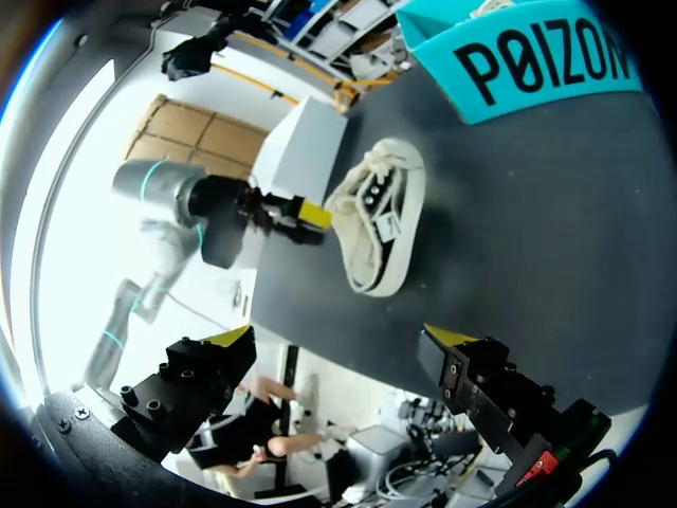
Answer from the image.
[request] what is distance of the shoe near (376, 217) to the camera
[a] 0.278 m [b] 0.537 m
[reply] [a] 0.278 m
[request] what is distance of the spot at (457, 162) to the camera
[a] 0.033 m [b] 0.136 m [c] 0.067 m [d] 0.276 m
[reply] [d] 0.276 m
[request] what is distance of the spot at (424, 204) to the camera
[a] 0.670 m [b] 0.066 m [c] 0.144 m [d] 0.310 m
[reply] [d] 0.310 m
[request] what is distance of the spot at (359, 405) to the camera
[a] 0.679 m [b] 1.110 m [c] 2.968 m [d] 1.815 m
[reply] [b] 1.110 m
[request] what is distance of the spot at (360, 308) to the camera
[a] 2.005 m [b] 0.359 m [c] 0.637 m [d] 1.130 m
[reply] [b] 0.359 m
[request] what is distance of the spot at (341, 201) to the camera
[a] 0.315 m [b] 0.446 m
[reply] [a] 0.315 m
